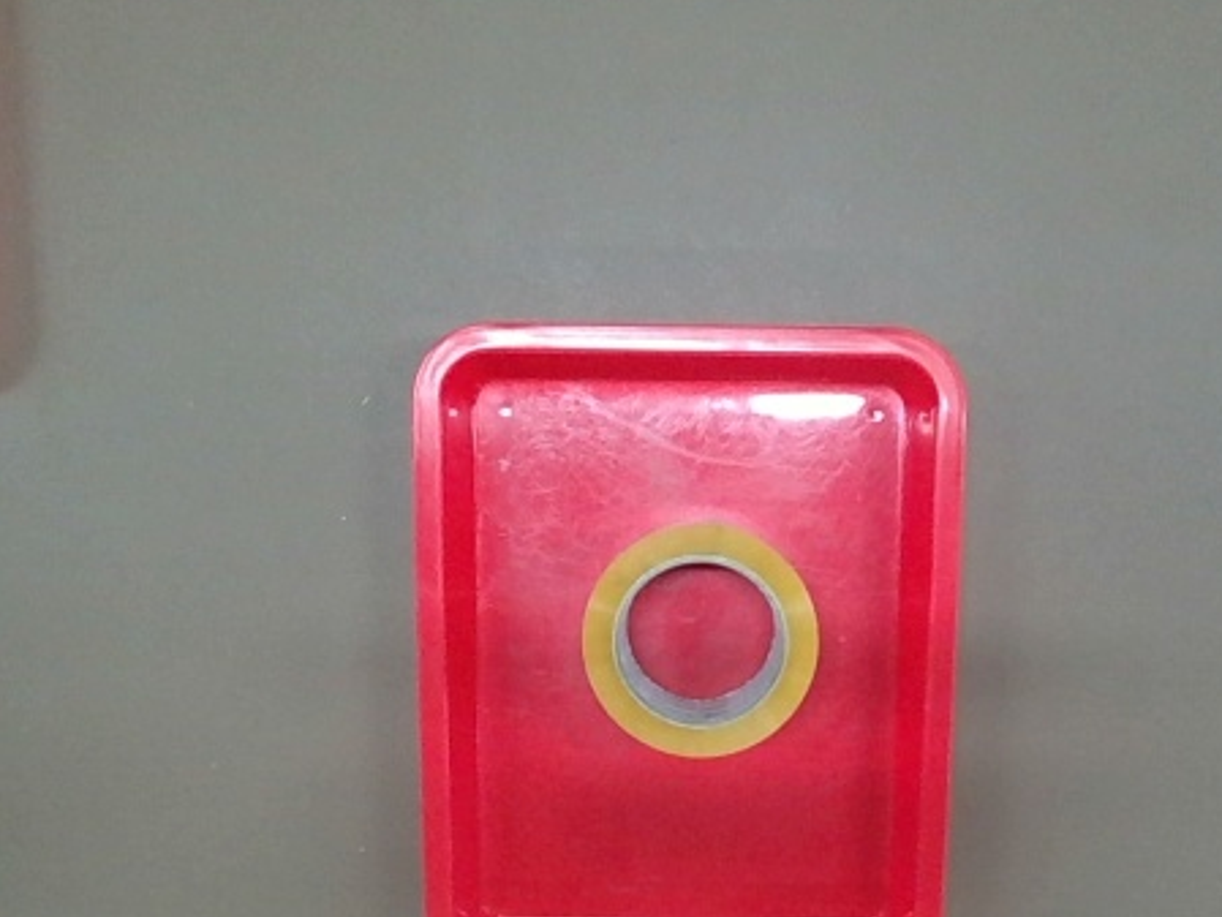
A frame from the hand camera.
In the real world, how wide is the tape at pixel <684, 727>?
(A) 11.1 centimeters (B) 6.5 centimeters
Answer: (A) 11.1 centimeters
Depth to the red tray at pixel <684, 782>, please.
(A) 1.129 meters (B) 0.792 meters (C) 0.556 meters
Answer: (C) 0.556 meters
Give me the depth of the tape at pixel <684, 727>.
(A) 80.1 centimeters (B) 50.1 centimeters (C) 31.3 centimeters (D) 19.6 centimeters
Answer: (B) 50.1 centimeters
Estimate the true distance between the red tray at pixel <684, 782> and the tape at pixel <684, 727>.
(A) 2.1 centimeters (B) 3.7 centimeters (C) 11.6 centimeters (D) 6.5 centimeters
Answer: (D) 6.5 centimeters
